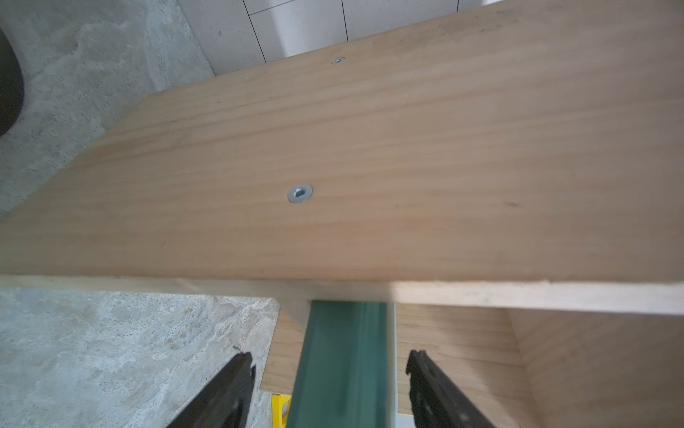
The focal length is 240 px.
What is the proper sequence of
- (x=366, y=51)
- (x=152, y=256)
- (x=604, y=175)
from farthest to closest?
(x=366, y=51) → (x=152, y=256) → (x=604, y=175)

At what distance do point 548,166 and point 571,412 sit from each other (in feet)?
1.04

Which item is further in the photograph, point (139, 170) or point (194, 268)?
point (139, 170)

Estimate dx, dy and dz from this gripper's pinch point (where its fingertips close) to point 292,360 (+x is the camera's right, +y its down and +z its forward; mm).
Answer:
(-69, 167, 318)

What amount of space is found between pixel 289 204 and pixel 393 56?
120 millimetres

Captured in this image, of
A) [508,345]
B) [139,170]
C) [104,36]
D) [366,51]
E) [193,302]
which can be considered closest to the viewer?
[139,170]

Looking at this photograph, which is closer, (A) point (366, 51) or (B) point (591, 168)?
(B) point (591, 168)

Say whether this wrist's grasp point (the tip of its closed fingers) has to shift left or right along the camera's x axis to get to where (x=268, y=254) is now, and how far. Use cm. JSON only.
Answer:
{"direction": "left", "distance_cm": 2.1}

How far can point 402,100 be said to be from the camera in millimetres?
114

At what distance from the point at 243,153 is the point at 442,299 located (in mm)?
108

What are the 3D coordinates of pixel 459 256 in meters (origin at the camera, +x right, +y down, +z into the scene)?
(0.033, 0.008, 0.061)

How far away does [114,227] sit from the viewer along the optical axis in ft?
0.36

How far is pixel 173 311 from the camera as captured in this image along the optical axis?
0.840ft

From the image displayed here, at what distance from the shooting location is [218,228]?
0.09 metres

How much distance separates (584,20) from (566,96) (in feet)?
0.23

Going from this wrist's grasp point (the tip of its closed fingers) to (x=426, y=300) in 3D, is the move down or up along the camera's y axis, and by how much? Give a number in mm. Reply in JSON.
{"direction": "up", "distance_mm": 31}

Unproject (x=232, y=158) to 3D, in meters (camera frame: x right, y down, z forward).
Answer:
(-0.051, -0.031, 0.121)

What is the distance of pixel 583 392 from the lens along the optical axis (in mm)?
226

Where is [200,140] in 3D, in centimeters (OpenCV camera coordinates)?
(-7.9, -4.8, 14.4)

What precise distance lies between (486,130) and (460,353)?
0.38 metres

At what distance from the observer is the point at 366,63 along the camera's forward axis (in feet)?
0.50

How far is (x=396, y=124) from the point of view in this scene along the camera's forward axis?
103 millimetres

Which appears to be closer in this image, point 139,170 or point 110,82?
point 139,170

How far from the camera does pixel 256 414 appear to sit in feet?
1.27

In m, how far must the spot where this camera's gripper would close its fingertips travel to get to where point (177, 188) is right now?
0.10

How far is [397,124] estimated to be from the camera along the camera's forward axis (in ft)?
0.34

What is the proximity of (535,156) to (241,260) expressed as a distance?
0.323 feet
